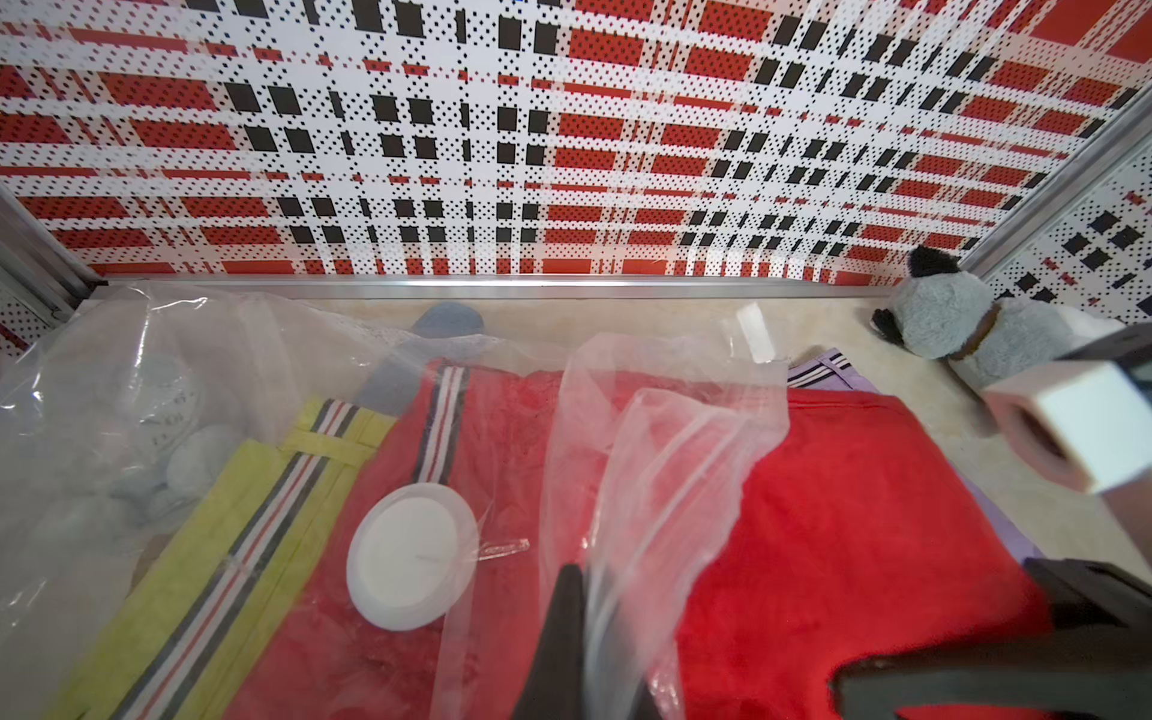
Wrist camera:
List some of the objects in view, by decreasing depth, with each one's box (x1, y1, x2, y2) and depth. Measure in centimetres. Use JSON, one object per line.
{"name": "gray plush toy", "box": [872, 247, 1124, 390], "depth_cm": 51.0}
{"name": "purple cloth garment", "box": [788, 349, 1043, 562], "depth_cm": 48.7}

